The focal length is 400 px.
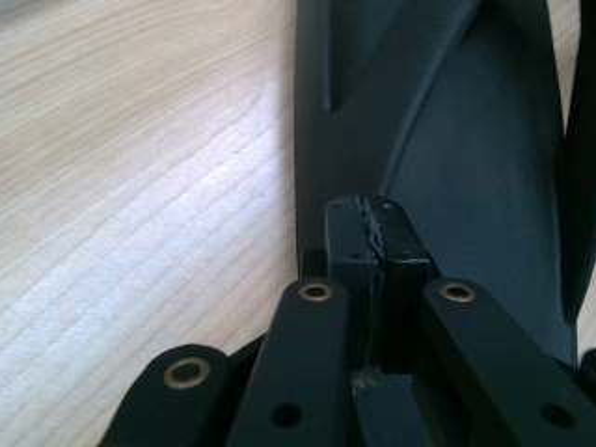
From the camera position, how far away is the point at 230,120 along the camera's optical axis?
14.9 centimetres

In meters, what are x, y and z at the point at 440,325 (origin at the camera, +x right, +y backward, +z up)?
(0.024, -0.066, -0.017)

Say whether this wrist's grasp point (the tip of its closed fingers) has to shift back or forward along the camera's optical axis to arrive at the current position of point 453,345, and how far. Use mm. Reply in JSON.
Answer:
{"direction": "back", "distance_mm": 51}

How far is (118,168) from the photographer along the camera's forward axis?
0.135 m

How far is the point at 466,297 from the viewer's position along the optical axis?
0.071 m

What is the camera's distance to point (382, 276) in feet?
0.261

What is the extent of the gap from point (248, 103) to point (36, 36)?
74 mm

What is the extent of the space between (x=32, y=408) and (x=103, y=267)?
0.135ft

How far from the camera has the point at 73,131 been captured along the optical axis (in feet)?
0.445

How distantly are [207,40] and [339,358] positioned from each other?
139 millimetres

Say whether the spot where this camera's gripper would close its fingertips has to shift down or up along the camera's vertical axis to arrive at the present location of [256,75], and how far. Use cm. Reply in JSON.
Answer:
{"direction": "up", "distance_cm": 6.4}

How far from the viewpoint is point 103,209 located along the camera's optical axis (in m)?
0.131

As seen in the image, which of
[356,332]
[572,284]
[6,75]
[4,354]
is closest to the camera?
[356,332]

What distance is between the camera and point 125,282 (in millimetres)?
126

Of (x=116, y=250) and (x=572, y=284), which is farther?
(x=572, y=284)

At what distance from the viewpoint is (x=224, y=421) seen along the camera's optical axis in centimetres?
5.7

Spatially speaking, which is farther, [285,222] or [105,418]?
[285,222]

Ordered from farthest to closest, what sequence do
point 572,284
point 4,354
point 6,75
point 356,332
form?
point 572,284, point 6,75, point 4,354, point 356,332

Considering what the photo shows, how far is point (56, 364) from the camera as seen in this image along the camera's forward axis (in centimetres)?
11.6

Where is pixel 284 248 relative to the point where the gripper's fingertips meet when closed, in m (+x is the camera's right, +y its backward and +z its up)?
(-0.021, -0.028, -0.002)

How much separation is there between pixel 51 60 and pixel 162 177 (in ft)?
0.183

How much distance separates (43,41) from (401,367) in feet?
0.507

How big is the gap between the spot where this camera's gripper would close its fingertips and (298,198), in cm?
3.8

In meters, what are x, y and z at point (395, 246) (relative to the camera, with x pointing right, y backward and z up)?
(0.020, -0.081, -0.005)

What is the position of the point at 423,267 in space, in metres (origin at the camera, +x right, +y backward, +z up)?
(0.024, -0.077, -0.008)

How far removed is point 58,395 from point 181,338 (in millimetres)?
35
